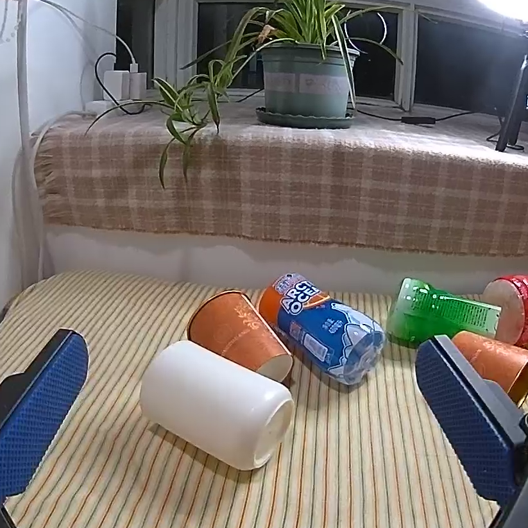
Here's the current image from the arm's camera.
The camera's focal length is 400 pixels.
Question: Cutting a strip off one side of this photo to lose the white cup at (215, 402) but keep the potted plant at (305, 75), which side should I cut, left or right?
Answer: Left.

Question: Filling the blank in 'the white cup at (215, 402) is to the ___ of the plaid-covered sill at (344, 197)', which word makes it true, right or left?
Answer: Left.

Question: If a radar at the camera scanned the scene, which of the potted plant at (305, 75) or the blue Arctic Ocean bottle at (328, 328) would give the shorter echo delay?
Answer: The blue Arctic Ocean bottle.

Question: In image terms, which way, left or right, should the gripper shift to go from the orange paper cup at (238, 335) over to the blue Arctic Ocean bottle at (328, 328)?
Answer: Right.

Question: Knock the orange paper cup at (238, 335) into the plaid-covered sill at (344, 197): which way does the plaid-covered sill at (344, 197) go on camera, right or left?
Answer: Right.

